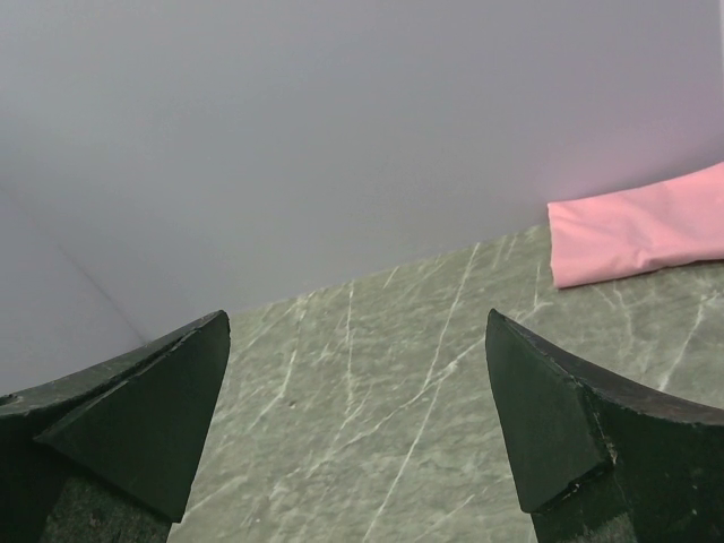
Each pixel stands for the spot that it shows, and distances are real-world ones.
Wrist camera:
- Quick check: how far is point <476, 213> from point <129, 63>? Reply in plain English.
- 23.5 in or so.
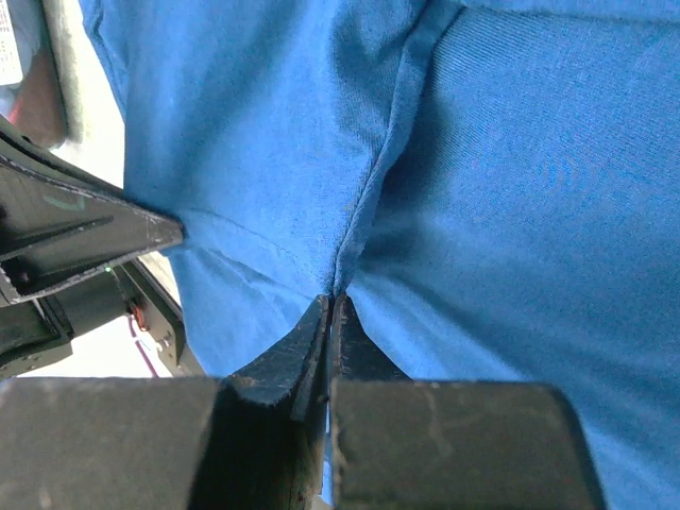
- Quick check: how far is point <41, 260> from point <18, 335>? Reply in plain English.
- 6.9 in or so.
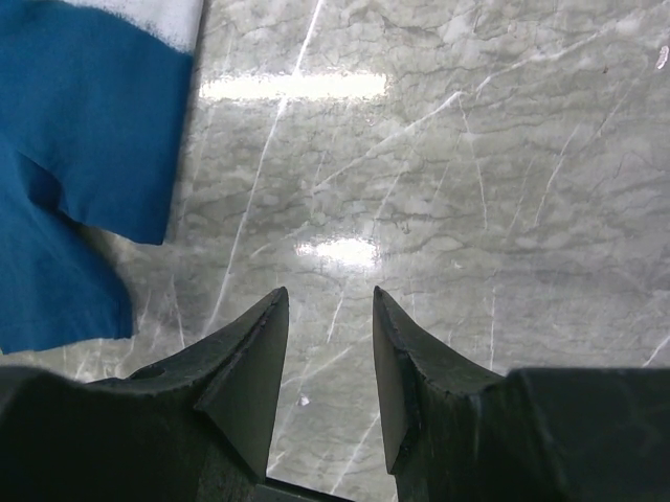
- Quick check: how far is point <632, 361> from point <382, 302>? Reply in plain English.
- 6.3 in or so.
